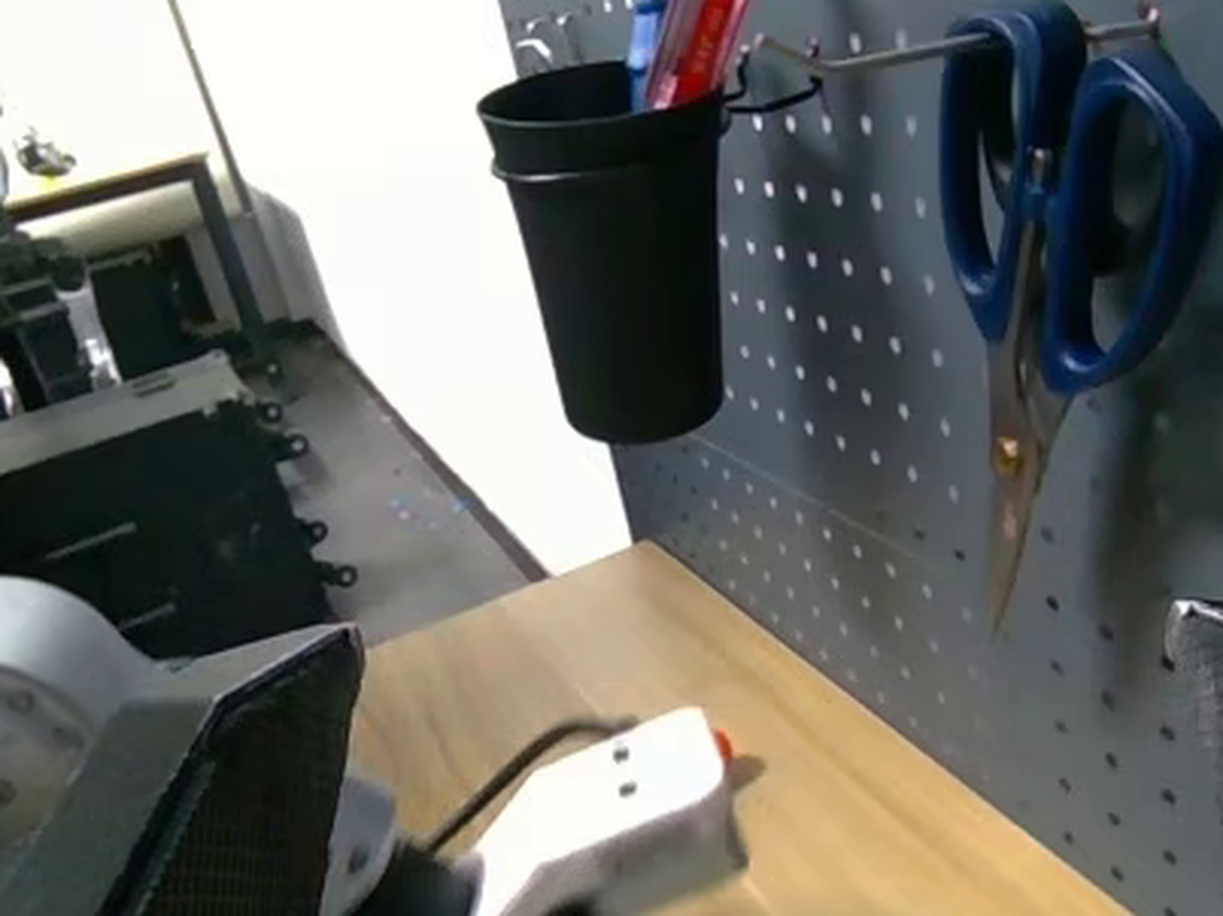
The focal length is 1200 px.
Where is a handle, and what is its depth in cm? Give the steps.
Location: (1139, 80)
Endpoints: (1099, 382), (1165, 55)
Size in the image = √((1165 − 1099)² + (382 − 55)²) = 334 px
Physical size ≈ 6.8 cm
Depth = focal length × physical size / size in the image = 1200 × 6.8 / 334 = 24.4 cm
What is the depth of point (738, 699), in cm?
59.5
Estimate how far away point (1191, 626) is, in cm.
10.2
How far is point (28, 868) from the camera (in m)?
0.066
